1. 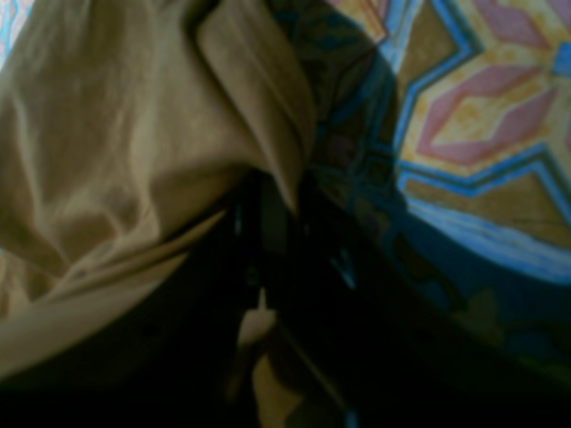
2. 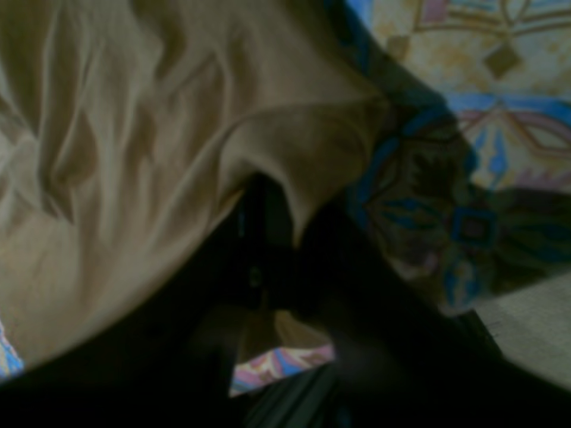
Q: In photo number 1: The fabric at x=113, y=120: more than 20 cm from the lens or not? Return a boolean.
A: False
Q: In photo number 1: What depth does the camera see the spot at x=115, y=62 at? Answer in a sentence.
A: The distance from the camera to the spot at x=115, y=62 is 14.0 cm.
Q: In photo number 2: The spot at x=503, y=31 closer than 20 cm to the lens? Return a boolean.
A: True
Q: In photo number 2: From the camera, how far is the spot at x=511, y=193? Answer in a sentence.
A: The estimated depth of the spot at x=511, y=193 from the camera is 11.5 cm.
